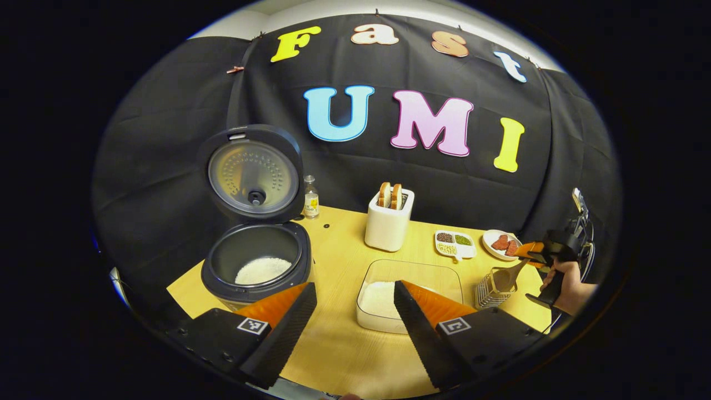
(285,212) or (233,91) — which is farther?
(233,91)

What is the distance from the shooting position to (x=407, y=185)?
0.731 meters

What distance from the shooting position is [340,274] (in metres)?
0.449

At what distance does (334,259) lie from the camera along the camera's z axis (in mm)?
509

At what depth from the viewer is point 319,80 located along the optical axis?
63.6cm

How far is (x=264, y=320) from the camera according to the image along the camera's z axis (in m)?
0.072

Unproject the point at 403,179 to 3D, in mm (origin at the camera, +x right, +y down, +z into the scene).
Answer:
(204, -117, 728)

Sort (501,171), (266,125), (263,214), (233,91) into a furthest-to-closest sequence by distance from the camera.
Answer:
(233,91) → (501,171) → (263,214) → (266,125)

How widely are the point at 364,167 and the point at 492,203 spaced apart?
0.625m

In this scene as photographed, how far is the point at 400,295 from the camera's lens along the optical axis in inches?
4.79

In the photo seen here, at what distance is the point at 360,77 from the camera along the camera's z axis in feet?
1.969

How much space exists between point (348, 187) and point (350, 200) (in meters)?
0.073

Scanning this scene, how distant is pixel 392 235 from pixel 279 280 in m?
0.353

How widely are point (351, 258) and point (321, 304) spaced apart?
20.0cm

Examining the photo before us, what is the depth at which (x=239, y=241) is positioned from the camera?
35.0cm

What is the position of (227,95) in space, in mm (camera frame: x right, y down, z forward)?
(-748, -721, 633)

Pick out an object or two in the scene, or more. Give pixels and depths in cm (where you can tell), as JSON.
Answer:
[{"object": "chopstick holder", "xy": [488, 288], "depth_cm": 28.1}, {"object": "open rice cooker", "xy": [253, 261], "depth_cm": 37.9}, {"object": "tabletop", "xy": [338, 345]}]

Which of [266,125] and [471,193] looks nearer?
[266,125]
